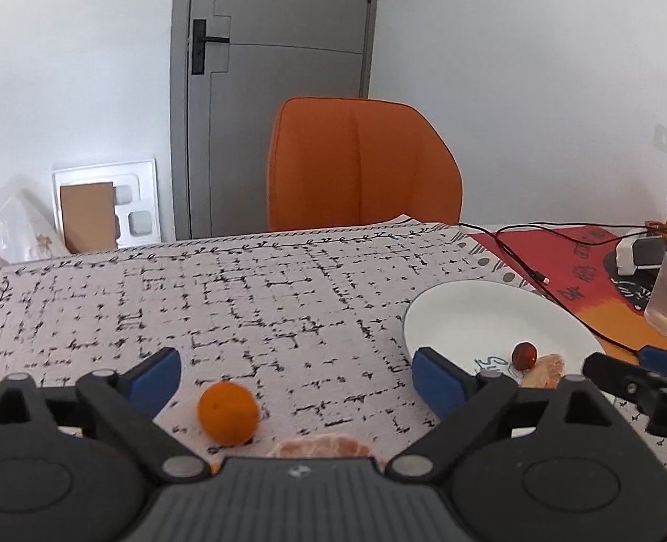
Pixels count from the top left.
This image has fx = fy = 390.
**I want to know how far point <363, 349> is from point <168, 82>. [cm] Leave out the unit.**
146.3

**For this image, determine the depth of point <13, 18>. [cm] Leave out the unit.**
89.0

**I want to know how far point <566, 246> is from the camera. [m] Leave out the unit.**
0.625

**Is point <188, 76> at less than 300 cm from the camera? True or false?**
true

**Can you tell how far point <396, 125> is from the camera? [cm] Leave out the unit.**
83.9

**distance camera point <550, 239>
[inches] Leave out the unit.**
25.0

